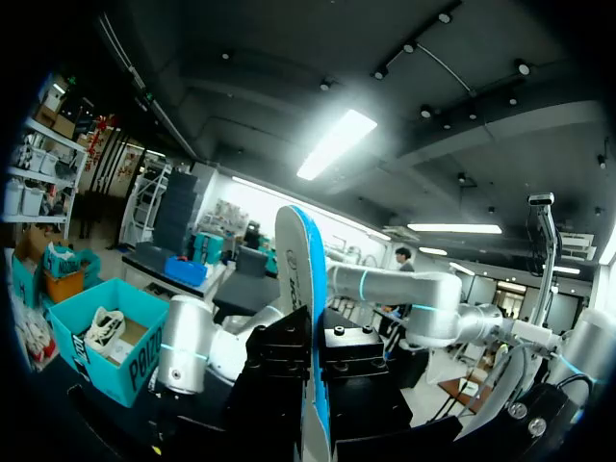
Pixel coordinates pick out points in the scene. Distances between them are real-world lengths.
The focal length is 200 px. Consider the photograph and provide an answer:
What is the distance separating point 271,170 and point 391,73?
339.9 cm

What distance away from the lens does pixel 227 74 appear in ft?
6.140

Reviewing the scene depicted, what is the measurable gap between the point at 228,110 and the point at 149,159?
1.895 meters

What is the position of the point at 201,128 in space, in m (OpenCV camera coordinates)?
(-2.236, -2.155, 3.200)

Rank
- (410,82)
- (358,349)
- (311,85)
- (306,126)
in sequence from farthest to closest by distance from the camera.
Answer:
(306,126) > (311,85) > (410,82) > (358,349)

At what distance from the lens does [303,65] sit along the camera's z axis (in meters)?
1.623

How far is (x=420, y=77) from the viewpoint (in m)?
1.279

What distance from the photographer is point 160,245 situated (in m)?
1.456

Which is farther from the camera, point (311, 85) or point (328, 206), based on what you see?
point (328, 206)

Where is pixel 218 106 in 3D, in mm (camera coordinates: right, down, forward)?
(-1567, -2154, 2599)

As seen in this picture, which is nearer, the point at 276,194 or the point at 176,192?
the point at 176,192

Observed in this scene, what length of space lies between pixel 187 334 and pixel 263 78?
2731 millimetres

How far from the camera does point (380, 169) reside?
304.6cm

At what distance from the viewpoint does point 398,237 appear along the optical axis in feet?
16.378

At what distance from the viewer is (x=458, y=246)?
4.383 m

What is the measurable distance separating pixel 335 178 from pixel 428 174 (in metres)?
1.823

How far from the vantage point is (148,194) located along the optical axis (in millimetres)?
2747

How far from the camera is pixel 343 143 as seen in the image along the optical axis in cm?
200.2

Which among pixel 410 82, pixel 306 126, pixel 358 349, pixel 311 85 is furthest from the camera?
pixel 306 126

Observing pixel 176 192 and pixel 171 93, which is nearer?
pixel 176 192

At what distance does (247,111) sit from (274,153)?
1.214 metres

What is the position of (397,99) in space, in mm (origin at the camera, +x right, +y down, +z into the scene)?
(911, -1476, 1695)

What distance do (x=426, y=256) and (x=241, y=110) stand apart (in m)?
5.730
